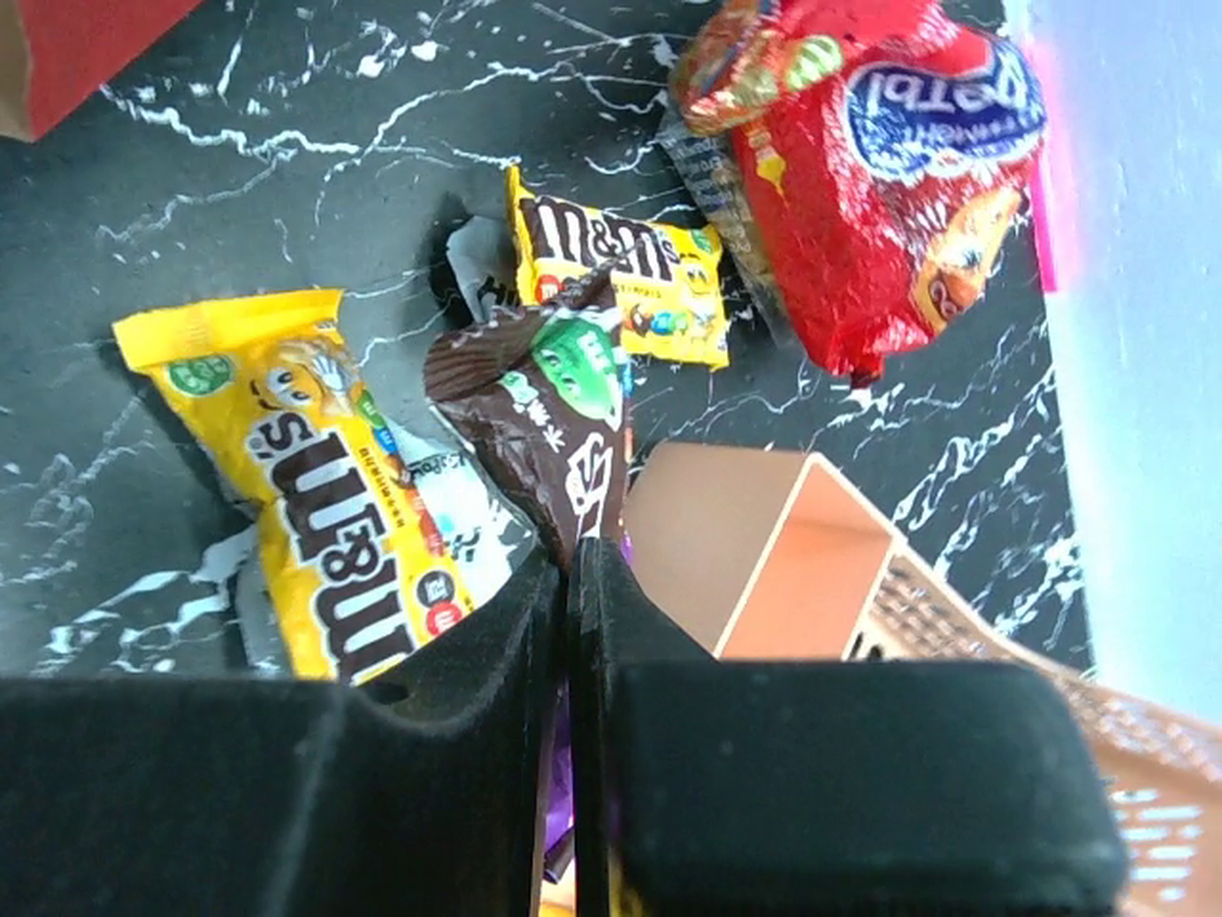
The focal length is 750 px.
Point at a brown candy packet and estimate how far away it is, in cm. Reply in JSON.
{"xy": [556, 409], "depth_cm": 12.4}
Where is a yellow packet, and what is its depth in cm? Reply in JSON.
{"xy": [346, 480], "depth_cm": 21.0}
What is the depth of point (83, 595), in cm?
21.7
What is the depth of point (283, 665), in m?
0.228
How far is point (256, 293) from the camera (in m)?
0.236
